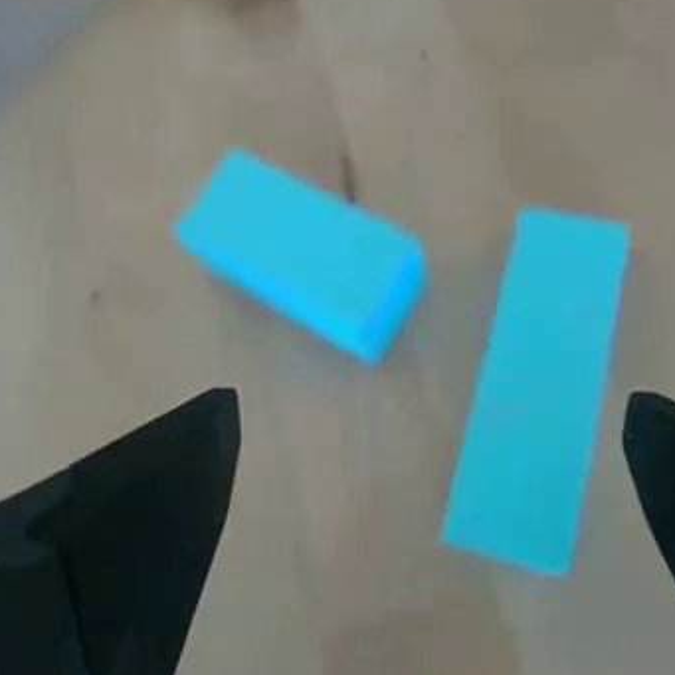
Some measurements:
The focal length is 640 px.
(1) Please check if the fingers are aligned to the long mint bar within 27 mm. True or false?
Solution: false
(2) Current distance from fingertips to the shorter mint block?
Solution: 82 mm
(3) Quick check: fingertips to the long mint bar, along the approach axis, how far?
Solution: 54 mm
